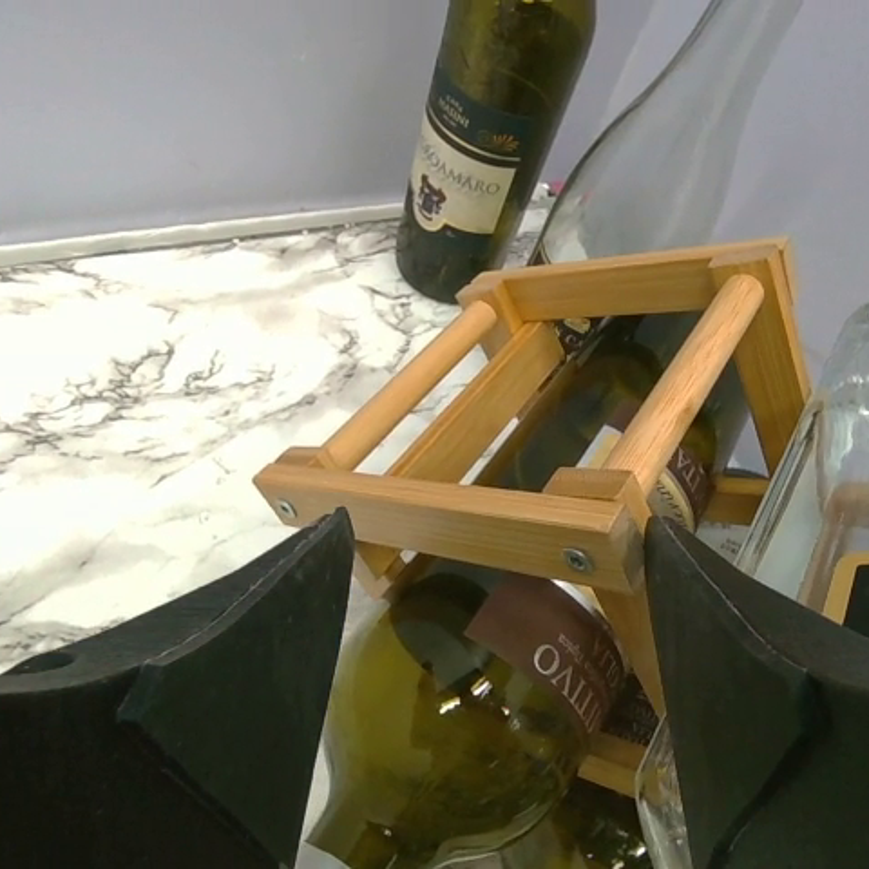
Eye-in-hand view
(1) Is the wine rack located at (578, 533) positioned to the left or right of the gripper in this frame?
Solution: Right.
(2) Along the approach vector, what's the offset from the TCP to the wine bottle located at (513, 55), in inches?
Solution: 11.4 in.
